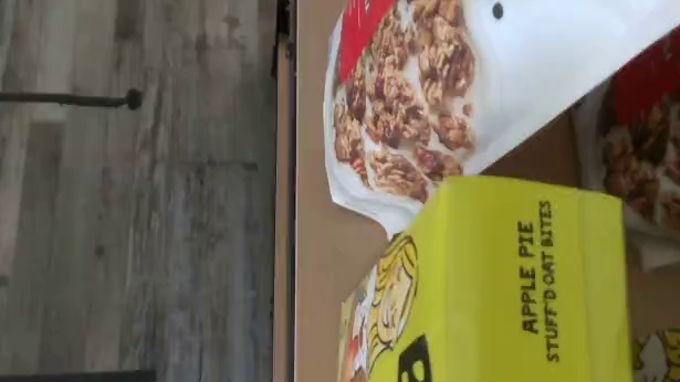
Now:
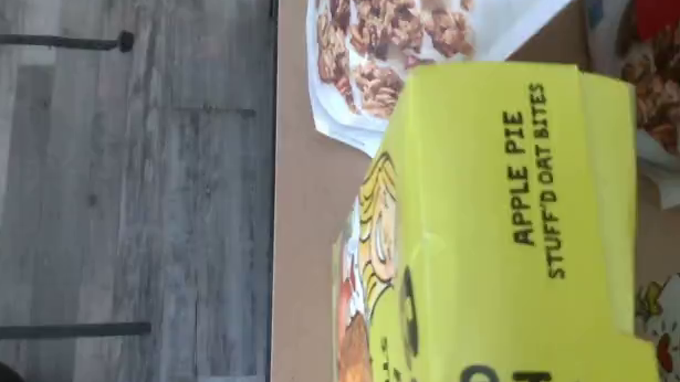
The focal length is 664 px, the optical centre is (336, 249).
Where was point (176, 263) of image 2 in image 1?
[181, 311]
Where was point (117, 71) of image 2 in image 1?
[125, 127]
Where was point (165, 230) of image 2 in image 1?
[170, 279]
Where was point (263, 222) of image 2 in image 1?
[266, 270]
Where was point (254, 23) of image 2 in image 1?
[257, 81]
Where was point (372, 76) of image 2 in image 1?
[384, 160]
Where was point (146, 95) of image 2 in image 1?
[153, 149]
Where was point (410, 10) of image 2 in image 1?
[420, 112]
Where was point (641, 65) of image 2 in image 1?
[620, 145]
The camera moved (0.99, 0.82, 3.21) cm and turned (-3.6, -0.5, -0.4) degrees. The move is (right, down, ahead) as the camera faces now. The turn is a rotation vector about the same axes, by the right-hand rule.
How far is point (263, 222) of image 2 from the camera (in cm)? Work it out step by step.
Same point in image 1: (266, 270)
Lens distortion: small
Corrected for the turn = (266, 270) rotated by (3.6, 0.5, 0.4) degrees = (272, 228)
Parallax in x = 272 − 263 = 9 px, too small to triangulate
Depth ≈ 104.1 cm
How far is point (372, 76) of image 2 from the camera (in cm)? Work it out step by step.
Same point in image 1: (384, 160)
Lens distortion: small
Corrected for the turn = (384, 160) rotated by (3.6, 0.5, 0.4) degrees = (391, 117)
Parallax in y = 117 − 76 = 41 px
Pixels from centre = 117 − 249 = -132 px
Depth = (focal length × move down − pixels from centre × move ahead) ÷ parallax = (664 × 0.82 − (-132) × 3.21) ÷ 41 = (544.48 − (-423.72)) ÷ 41 = 968.2 ÷ 41 = 23.6 cm
